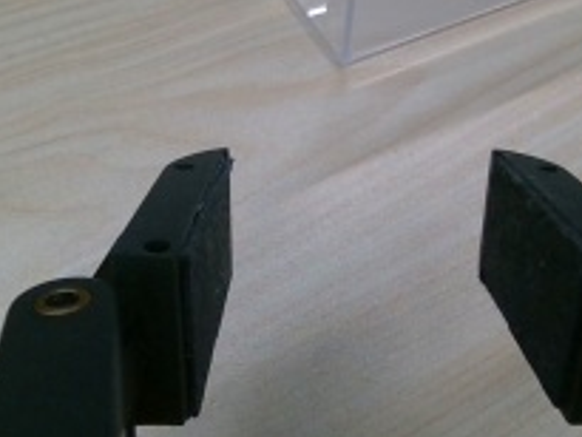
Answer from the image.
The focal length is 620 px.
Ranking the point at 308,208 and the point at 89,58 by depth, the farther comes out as the point at 89,58.
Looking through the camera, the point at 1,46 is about 178 millimeters away.
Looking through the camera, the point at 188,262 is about 77 millimeters away.
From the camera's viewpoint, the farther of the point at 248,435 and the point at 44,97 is the point at 44,97.
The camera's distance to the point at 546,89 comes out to 175 millimeters.
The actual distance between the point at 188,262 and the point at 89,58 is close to 120 millimeters.
